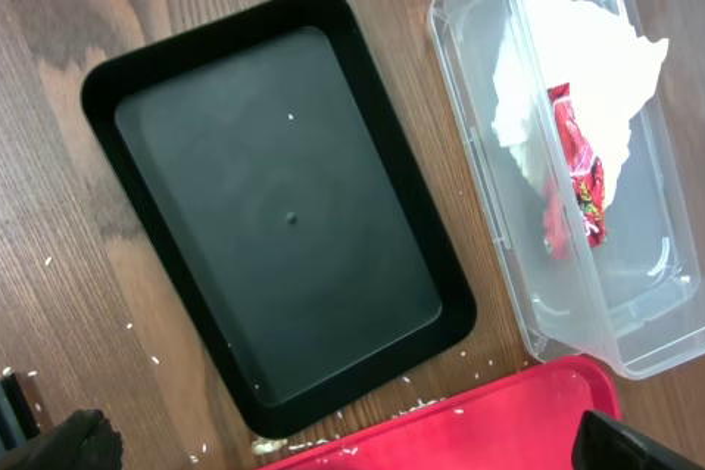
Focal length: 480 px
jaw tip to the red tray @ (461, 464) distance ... 34.7 cm
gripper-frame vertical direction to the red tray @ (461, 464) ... down
